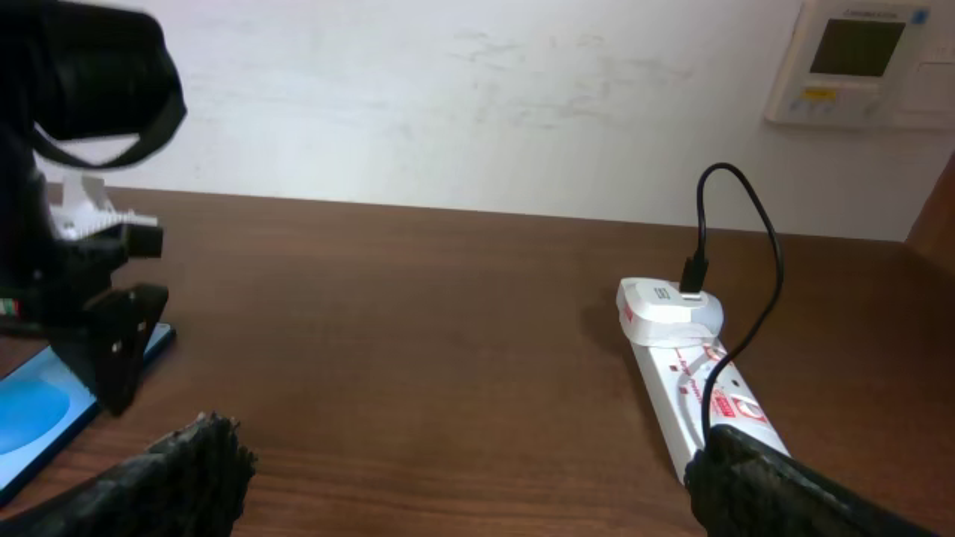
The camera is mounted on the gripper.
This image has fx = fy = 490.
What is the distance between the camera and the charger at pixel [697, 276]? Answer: about 14.1 inches
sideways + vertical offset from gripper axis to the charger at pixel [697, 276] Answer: right by 6.5 inches and down by 3.3 inches
